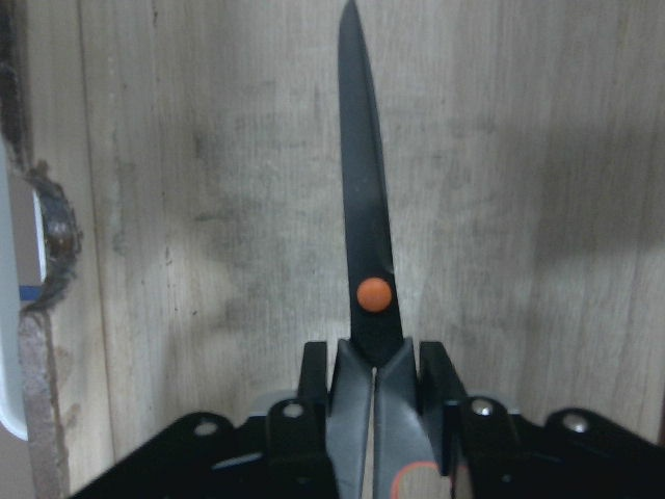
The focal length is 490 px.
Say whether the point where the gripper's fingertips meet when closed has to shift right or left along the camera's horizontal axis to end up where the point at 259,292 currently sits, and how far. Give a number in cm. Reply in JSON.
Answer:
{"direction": "left", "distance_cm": 4.6}

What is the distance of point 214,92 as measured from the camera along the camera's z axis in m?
0.194

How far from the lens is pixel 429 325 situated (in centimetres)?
20.7

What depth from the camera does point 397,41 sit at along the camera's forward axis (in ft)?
0.618

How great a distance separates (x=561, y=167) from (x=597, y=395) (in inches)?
3.92

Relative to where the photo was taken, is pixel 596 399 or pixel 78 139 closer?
pixel 78 139

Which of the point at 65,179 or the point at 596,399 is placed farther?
the point at 596,399

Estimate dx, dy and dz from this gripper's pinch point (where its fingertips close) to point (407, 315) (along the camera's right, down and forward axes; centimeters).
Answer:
(1.7, -1.0, 4.7)

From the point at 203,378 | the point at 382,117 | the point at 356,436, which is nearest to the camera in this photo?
the point at 356,436

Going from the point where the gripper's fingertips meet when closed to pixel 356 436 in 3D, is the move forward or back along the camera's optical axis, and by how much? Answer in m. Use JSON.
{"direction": "back", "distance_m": 0.022}

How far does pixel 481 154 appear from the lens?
0.195 m

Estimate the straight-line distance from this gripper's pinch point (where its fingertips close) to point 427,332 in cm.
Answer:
5.5

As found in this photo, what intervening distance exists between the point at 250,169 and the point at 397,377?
10.5 centimetres

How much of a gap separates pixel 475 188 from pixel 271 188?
8.3cm

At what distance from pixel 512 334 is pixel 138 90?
0.585ft

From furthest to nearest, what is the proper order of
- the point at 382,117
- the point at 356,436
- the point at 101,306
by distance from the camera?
the point at 382,117 > the point at 101,306 > the point at 356,436

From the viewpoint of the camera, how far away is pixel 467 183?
19.7cm

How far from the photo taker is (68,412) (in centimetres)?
15.2

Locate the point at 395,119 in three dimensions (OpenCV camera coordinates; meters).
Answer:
(0.022, -0.051, 0.193)

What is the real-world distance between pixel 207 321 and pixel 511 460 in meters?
0.154

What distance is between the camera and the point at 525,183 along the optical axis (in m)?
0.196

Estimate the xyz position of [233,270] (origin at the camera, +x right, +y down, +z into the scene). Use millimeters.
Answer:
(-46, 10, 206)

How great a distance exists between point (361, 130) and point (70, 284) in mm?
103

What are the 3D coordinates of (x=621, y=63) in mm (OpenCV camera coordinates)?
(109, -72, 188)

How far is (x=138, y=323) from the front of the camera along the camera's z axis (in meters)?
0.184

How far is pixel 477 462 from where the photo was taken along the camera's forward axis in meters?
0.085
